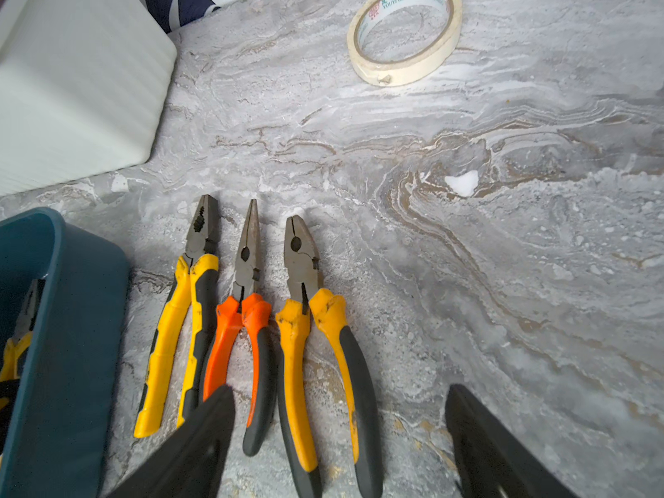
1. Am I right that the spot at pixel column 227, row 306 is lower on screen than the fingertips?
no
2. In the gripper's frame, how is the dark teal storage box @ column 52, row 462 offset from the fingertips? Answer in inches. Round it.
left by 7; down by 4; forward by 1
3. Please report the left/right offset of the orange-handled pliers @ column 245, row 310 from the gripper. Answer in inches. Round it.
left by 3
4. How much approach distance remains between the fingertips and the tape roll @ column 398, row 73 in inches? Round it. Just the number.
8
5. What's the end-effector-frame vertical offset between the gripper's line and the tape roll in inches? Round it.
up by 4
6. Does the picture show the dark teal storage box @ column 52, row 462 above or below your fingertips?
below
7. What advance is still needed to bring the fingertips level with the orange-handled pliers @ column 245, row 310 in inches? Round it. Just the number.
4
